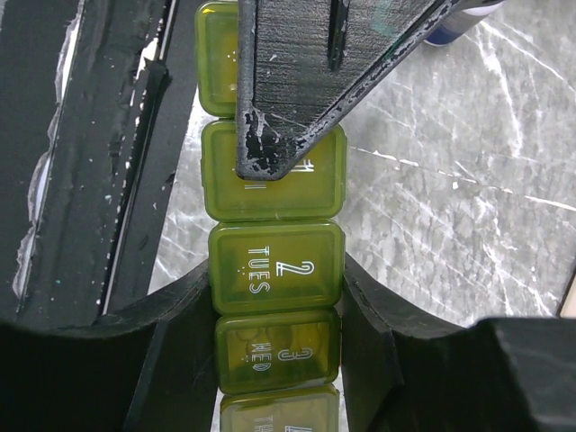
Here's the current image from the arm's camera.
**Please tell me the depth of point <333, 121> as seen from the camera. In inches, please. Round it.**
4 in.

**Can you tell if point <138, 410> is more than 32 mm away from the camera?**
Yes.

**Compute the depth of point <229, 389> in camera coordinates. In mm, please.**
110 mm.

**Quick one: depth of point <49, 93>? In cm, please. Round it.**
29 cm.

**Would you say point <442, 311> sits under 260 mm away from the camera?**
No.

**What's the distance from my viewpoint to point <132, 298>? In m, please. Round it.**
0.31 m.

